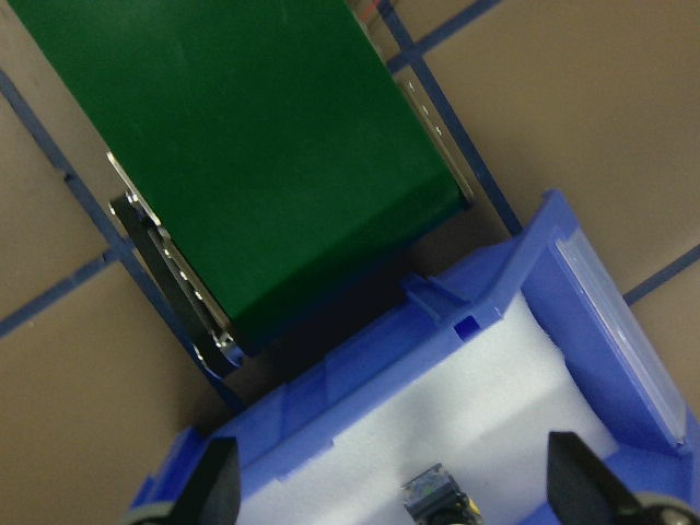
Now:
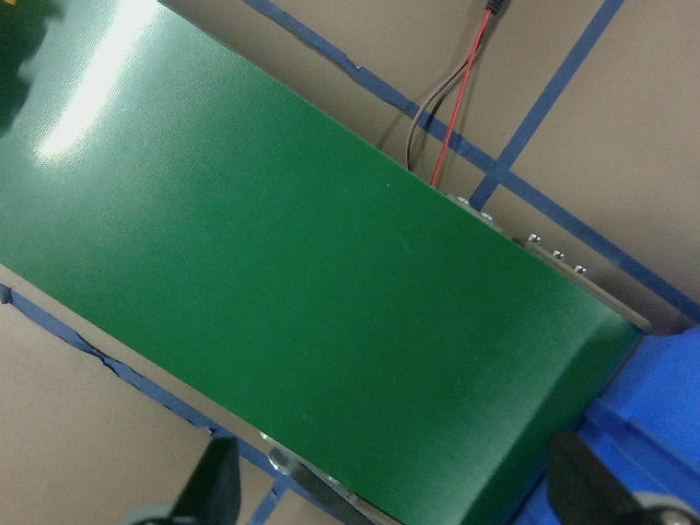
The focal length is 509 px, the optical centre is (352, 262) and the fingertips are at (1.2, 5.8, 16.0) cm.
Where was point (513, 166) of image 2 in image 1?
[426, 55]
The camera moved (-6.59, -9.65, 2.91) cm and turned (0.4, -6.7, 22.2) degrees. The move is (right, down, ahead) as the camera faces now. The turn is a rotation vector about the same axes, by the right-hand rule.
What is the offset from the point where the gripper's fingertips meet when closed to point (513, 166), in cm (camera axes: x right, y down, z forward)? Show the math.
Match in image 1: (426, 55)
Lens distortion: small
Corrected for the turn = (426, 55) rotated by (-0.4, 6.7, -22.2) degrees = (401, 32)
Disparity in y = 32 − 166 = -134 px
Pixels from centre = 32 − 262 = -230 px
Depth = (focal length × move down − pixels from centre × move ahead) / disparity = (509 × (-9.65) − (-230) × 2.91) / (-134) = (-4911.85 − (-669.3)) / (-134) = -4242.55 / (-134) = 31.7 cm
Right of the camera = (x − centre x) × depth / focal length = (513 − 352) × 31.7 / 509 = 10.0 cm
Down from the camera = (y − centre y) × depth / focal length = (166 − 262) × 31.7 / 509 = -6.0 cm
Offset = (right, down, depth) − fingertips = (10.0, -6.0, 31.7) − (1.2, 5.8, 16.0) = (8.8, -11.8, 15.7) cm
Would the fingertips close on that exact spot? no
